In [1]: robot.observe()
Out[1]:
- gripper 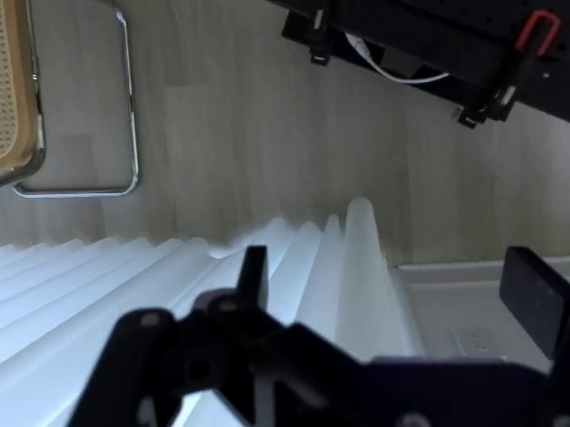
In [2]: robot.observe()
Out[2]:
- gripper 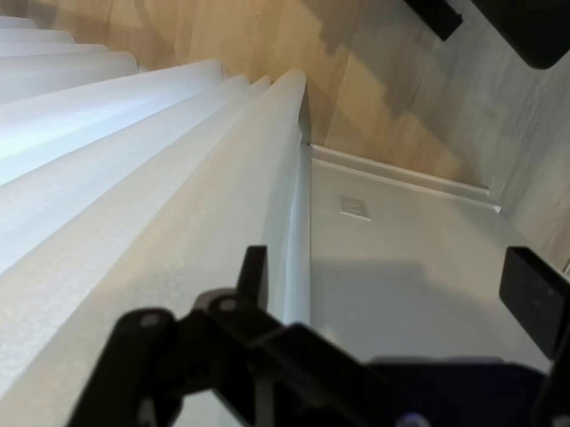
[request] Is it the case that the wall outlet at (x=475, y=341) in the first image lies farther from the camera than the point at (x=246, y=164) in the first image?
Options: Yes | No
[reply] No
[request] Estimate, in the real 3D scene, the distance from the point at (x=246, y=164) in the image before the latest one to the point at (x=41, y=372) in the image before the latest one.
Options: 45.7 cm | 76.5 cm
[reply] 76.5 cm
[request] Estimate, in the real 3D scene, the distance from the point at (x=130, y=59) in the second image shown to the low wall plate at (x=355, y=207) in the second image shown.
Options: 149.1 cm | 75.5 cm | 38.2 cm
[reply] 75.5 cm
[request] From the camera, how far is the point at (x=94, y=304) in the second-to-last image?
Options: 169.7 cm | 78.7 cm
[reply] 78.7 cm
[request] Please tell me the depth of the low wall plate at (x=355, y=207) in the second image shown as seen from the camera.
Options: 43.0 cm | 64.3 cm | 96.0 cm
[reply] 96.0 cm
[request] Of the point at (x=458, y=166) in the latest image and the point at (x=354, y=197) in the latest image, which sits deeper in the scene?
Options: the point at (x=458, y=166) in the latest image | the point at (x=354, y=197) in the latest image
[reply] the point at (x=458, y=166) in the latest image
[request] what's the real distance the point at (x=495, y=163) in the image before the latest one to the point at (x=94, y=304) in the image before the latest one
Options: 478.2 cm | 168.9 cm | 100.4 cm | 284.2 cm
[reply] 100.4 cm
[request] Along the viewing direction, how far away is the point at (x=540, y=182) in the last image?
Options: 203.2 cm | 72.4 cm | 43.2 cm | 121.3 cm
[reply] 121.3 cm
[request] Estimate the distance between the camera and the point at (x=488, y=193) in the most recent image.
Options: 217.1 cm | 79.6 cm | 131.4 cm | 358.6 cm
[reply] 131.4 cm
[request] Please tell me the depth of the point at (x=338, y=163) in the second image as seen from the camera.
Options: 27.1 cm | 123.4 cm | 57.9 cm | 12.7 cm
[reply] 123.4 cm
